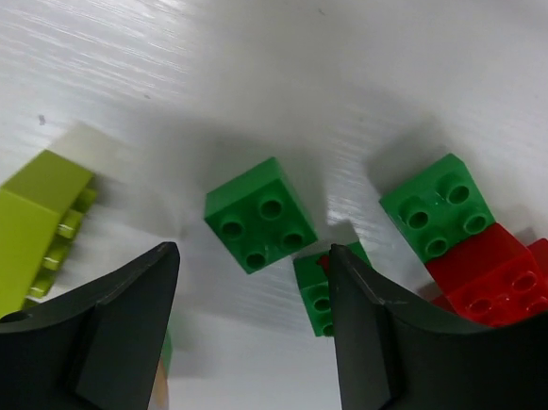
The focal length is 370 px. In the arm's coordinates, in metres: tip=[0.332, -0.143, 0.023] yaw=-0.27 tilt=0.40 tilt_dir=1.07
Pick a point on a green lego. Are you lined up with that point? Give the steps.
Green lego: at (256, 213)
Spot straight below the gripper: (246, 253)
Gap right in the picture ≈ 0.003 m
Gap up in the picture ≈ 0.023 m
Picture right, in the arm's axes = (cos(yaw), sin(yaw)) = (cos(-0.27), sin(-0.27)) = (0.964, -0.267)
Picture up, in the arm's axes = (-sin(yaw), cos(yaw)) = (0.267, 0.964)
Move = gap right * picture right + gap up * picture up = 0.003 * (0.964, -0.267) + 0.023 * (0.267, 0.964) = (0.009, 0.021) m
Goal = tip + move = (0.332, -0.143) + (0.009, 0.021) = (0.341, -0.122) m
Distance to move = sqrt(0.009^2 + 0.021^2) = 0.023 m
Lined up (within 0.02 m)? 0.023 >= 0.02, so no
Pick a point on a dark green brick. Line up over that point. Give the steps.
Dark green brick: at (438, 208)
Spot straight below the gripper: (246, 253)
Gap right in the picture ≈ 0.071 m
Gap up in the picture ≈ 0.022 m
Picture right, in the arm's axes = (cos(yaw), sin(yaw)) = (cos(-0.27), sin(-0.27)) = (0.964, -0.267)
Picture up, in the arm's axes = (-sin(yaw), cos(yaw)) = (0.267, 0.964)
Move = gap right * picture right + gap up * picture up = 0.071 * (0.964, -0.267) + 0.022 * (0.267, 0.964) = (0.074, 0.002) m
Goal = tip + move = (0.332, -0.143) + (0.074, 0.002) = (0.406, -0.141) m
Distance to move = sqrt(0.074^2 + 0.002^2) = 0.074 m
Lined up to begin with (within 0.02 m)? 0.074 >= 0.02, so no
